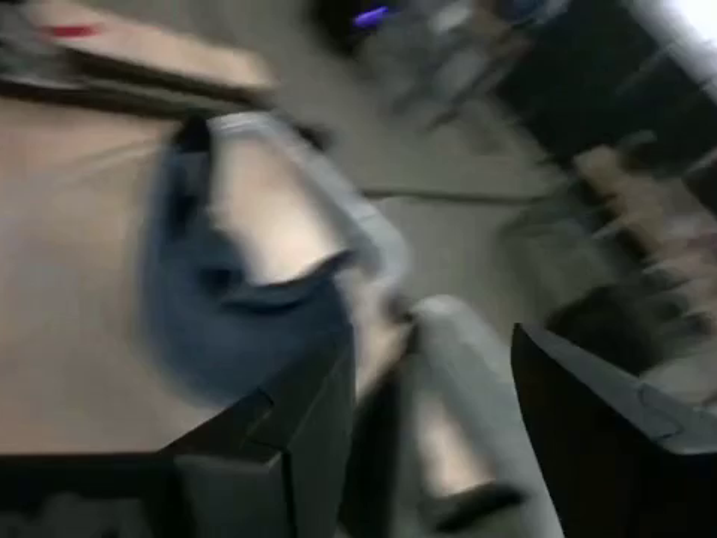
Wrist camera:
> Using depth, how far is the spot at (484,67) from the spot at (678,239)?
~175.8 cm
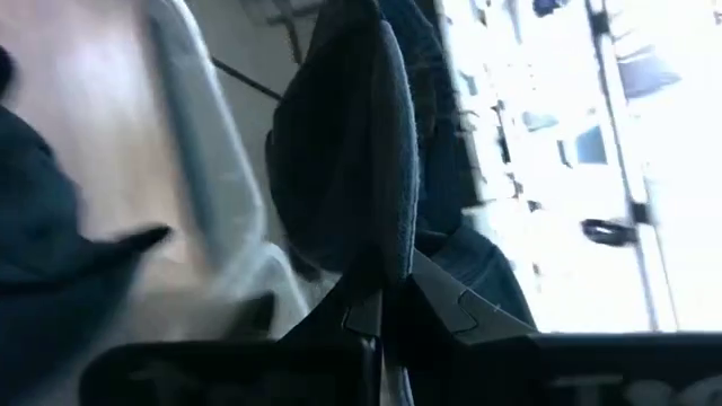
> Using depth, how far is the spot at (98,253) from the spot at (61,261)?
~1.8 cm
